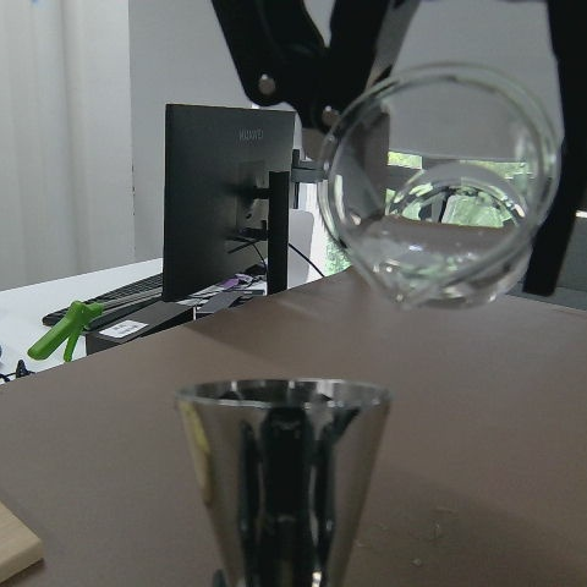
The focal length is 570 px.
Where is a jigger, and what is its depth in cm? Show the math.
Location: (284, 478)
Edge pixels: (198, 483), (369, 483)
Size in pixels = 369 - 198 = 171 px
Physical size ≈ 4.4 cm
Distance from the camera = focal length × physical size / size in pixels = 570 × 4.4 / 171 = 14.7 cm
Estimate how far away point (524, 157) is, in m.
0.117
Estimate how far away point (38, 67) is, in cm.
237.7
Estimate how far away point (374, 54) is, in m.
0.143
